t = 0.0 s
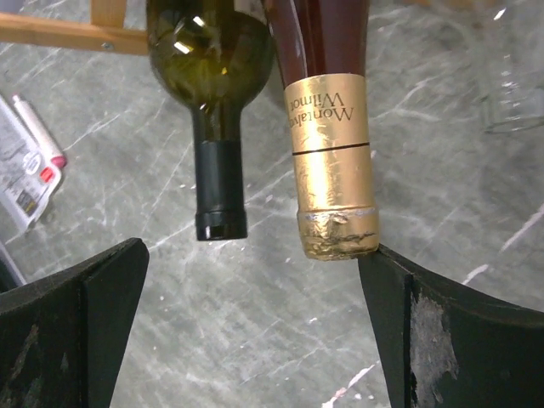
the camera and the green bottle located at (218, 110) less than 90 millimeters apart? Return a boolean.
false

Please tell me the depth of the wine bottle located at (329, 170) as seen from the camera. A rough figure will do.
127 millimeters, roughly.

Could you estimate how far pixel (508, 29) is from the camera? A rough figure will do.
The depth is 192 millimeters.

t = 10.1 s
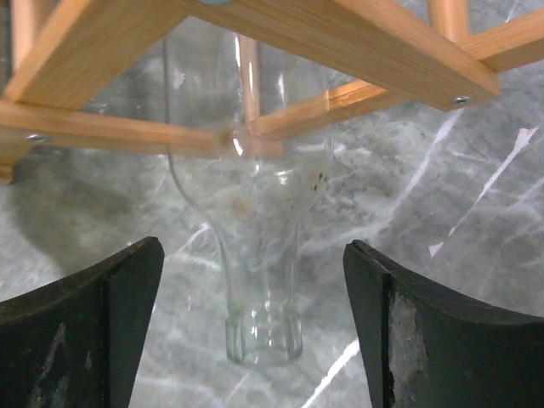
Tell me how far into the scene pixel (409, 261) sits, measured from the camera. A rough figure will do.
Maybe 210 millimeters.

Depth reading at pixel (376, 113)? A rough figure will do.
I'd estimate 218 millimeters.

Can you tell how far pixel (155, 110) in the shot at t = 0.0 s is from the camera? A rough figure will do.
I'd say 330 millimeters.

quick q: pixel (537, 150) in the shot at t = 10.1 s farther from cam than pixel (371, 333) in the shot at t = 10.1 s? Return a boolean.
true

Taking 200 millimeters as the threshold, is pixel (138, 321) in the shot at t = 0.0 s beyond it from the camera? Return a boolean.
true

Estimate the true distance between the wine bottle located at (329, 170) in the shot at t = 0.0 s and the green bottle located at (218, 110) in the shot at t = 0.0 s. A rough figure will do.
~99 millimeters

